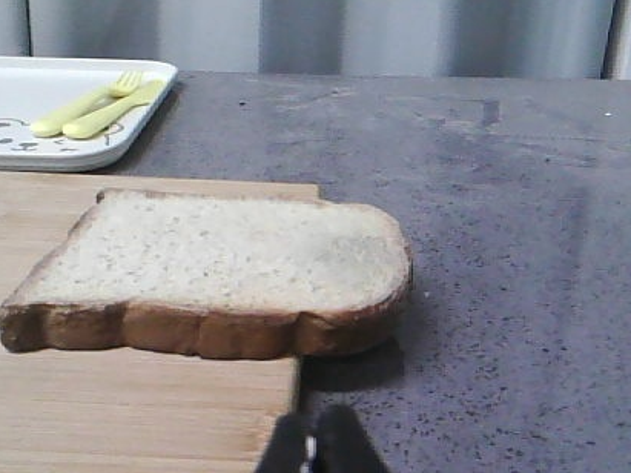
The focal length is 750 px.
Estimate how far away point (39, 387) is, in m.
0.24
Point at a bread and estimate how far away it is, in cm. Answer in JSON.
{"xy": [223, 271], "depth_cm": 28.0}
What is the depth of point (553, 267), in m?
0.36
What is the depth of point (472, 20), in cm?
71.6
